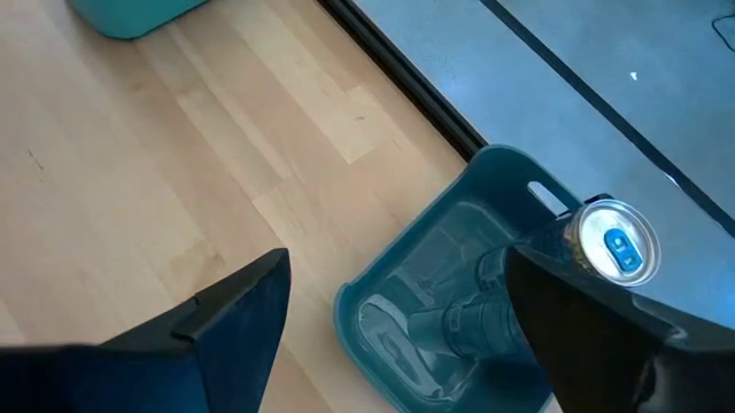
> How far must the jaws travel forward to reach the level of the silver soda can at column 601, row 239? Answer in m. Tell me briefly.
About 0.098 m along the axis.
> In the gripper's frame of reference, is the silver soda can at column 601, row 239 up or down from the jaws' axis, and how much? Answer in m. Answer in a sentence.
It's 0.037 m down in the gripper's frame.
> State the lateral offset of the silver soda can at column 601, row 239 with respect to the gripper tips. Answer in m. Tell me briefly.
Estimate: 0.123 m to the right.
